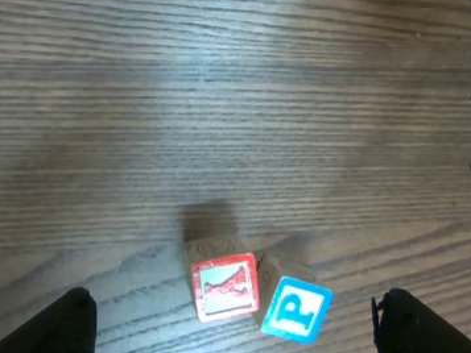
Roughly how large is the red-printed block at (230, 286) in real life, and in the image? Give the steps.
Actual span ≈ 2.9 cm
Endpoints: (194, 293), (257, 282)
Span in the image = √((257 - 194)² + (293 - 282)²) = 64 px
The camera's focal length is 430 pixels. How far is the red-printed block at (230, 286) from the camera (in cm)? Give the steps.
Depth = focal length × actual span / span in the image = 430 × 2.9 / 64 = 19.5 cm
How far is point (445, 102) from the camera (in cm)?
24.3
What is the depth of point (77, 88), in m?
0.20
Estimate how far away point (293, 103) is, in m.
0.22
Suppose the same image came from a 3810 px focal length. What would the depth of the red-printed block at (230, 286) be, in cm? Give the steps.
Depth = focal length × actual span / span in the image = 3810 × 2.9 / 64 = 172.6 cm
